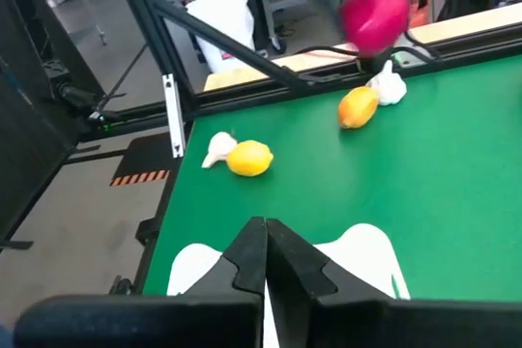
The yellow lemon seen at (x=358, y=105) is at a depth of 18.1 in.
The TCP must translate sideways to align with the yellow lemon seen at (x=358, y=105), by 6.5 in to the right.
